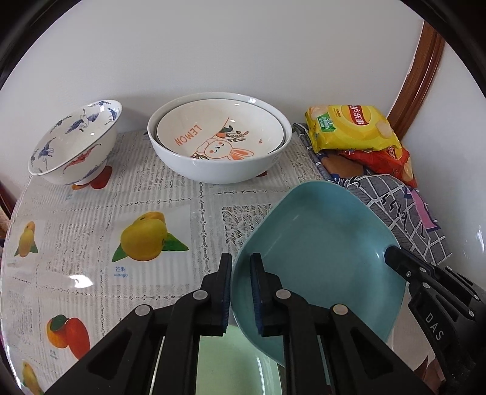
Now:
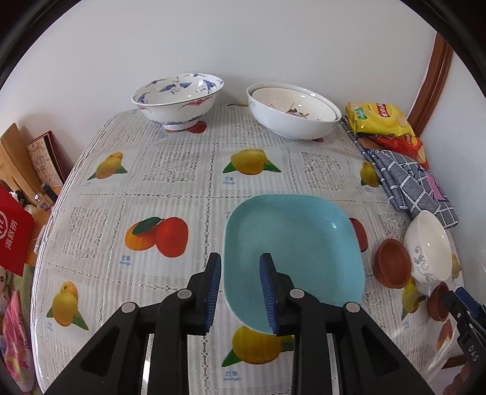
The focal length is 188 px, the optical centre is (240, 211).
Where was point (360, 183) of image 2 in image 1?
hidden
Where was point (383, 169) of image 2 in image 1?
hidden
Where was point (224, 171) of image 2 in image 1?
[113, 258]
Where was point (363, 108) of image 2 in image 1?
[330, 114]
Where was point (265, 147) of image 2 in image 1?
[170, 208]
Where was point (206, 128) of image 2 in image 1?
[109, 178]
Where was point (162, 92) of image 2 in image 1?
[69, 133]
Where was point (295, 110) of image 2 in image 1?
[230, 128]
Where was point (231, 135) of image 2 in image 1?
[134, 188]
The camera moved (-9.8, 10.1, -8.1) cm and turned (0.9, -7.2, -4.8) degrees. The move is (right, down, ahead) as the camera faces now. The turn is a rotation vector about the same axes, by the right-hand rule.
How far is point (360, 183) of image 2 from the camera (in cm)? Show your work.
Match in image 1: hidden, so can't triangulate
Depth ~ 28.9 cm
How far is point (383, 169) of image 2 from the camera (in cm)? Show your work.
Match in image 1: hidden, so can't triangulate
Depth ~ 28.1 cm
